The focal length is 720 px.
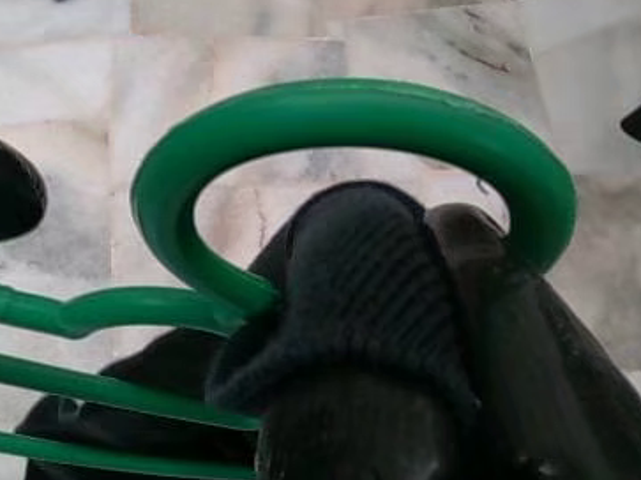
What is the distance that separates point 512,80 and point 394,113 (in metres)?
1.105

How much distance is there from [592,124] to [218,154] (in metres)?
1.118

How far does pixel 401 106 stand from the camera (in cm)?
6.5

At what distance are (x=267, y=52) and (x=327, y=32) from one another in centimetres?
10.2

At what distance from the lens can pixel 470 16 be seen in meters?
1.147

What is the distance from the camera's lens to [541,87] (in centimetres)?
110.4

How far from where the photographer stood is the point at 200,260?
0.088m

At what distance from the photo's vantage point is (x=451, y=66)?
1100 millimetres

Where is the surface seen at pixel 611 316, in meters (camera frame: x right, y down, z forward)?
(0.396, 0.104, 0.958)

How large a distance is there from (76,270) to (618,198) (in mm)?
765

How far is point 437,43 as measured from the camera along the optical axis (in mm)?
1115

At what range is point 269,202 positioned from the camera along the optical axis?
3.165ft

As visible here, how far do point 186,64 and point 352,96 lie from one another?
102.7 cm

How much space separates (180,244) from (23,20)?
1097mm

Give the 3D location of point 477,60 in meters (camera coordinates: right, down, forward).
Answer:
(0.246, -0.280, 1.110)

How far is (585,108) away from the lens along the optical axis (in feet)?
3.604

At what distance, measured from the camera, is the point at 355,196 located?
0.077m

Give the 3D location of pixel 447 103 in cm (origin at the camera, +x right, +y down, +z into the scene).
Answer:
(1.2, -1.3, 6.6)
